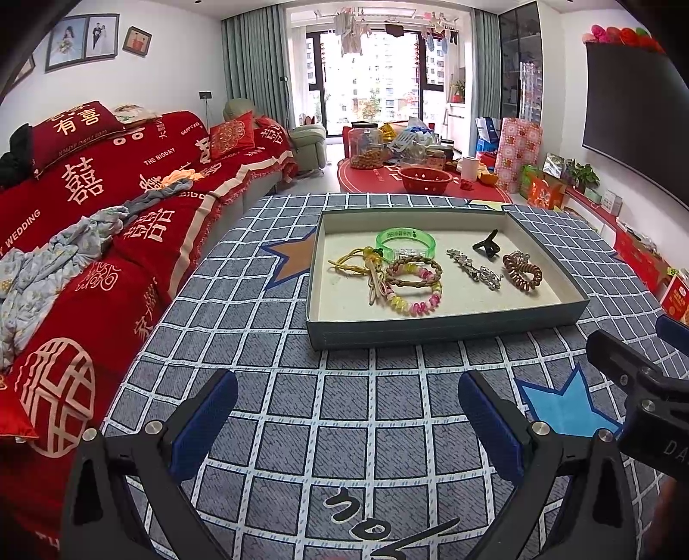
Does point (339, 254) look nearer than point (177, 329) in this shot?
No

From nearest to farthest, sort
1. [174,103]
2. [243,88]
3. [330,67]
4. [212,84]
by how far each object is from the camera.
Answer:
[174,103], [212,84], [243,88], [330,67]

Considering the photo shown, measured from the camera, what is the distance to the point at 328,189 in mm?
2155

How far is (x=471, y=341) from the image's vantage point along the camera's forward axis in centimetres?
21.6

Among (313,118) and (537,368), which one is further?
(313,118)

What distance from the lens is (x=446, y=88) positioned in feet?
10.74

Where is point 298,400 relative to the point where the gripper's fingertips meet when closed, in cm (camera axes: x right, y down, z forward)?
(-3.6, 4.3, 5.3)

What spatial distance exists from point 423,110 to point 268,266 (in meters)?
4.83

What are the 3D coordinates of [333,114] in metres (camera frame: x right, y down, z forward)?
(-0.244, -3.109, 3.830)

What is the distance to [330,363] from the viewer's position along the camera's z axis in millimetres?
209

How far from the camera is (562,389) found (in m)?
0.16

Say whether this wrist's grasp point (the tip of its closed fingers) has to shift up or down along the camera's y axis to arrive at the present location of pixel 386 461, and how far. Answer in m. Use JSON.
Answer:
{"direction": "down", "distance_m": 0.072}

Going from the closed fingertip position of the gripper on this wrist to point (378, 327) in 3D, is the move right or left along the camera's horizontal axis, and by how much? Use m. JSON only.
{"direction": "right", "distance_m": 0.024}

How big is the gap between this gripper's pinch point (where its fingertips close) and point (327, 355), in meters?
0.09

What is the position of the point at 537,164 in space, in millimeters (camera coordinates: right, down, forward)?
(1889, -1298, 1914)

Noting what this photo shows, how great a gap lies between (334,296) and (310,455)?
0.510 feet

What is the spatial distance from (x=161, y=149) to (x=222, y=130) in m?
0.62

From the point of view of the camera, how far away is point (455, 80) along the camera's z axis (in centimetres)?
299.8

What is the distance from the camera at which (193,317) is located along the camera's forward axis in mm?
257

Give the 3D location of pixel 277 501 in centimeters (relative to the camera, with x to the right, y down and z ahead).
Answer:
(-4.4, 12.9, 12.6)

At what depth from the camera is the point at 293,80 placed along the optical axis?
2.51 metres

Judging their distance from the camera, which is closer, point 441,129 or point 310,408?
point 310,408

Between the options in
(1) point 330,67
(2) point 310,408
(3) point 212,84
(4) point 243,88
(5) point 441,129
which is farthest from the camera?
(5) point 441,129

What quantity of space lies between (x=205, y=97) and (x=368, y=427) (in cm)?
320.3

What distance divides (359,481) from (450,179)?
0.82 m

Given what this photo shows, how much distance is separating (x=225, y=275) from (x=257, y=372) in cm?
16.1

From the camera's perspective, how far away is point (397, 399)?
180 mm
